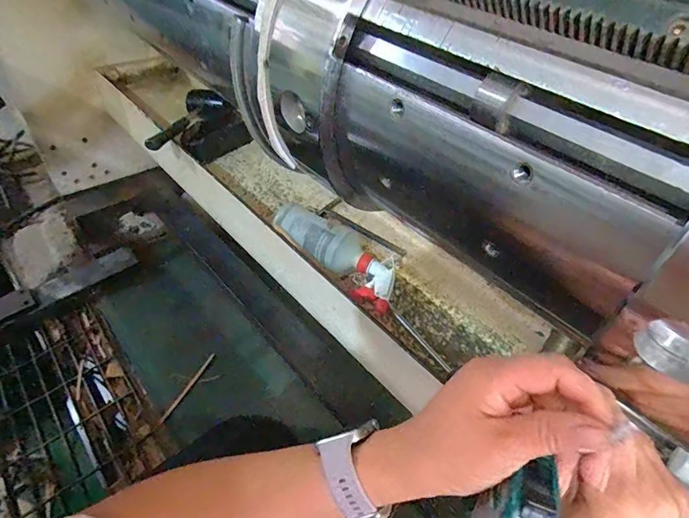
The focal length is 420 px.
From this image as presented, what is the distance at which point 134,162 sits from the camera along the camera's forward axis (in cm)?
125.5

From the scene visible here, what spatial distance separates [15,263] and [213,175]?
814mm

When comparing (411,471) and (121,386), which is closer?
(411,471)

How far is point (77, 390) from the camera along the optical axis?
0.925m

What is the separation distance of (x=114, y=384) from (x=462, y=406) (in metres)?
0.943

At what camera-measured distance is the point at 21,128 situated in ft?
4.796

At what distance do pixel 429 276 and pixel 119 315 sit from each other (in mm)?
829

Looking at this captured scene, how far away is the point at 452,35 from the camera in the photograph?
0.862 ft

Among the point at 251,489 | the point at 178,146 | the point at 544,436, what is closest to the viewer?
the point at 544,436

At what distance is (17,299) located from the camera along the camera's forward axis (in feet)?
3.339

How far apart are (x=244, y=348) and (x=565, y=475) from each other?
2.838 feet

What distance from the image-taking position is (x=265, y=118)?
0.396m

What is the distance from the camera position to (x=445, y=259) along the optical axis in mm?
693

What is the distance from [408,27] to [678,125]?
170mm

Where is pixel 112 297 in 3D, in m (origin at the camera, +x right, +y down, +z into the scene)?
(-0.607, 0.101, 1.087)

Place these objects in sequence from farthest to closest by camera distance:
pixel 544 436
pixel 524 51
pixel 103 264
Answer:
pixel 103 264 → pixel 524 51 → pixel 544 436

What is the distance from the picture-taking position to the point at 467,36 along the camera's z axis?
0.844ft

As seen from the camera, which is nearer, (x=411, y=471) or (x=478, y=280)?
(x=411, y=471)

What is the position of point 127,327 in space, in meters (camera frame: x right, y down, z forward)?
(-0.556, 0.174, 1.064)

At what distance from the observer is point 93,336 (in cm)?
103.2

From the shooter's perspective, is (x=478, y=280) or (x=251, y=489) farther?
(x=478, y=280)

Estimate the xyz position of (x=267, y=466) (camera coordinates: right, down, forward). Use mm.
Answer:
(-53, 142, 285)
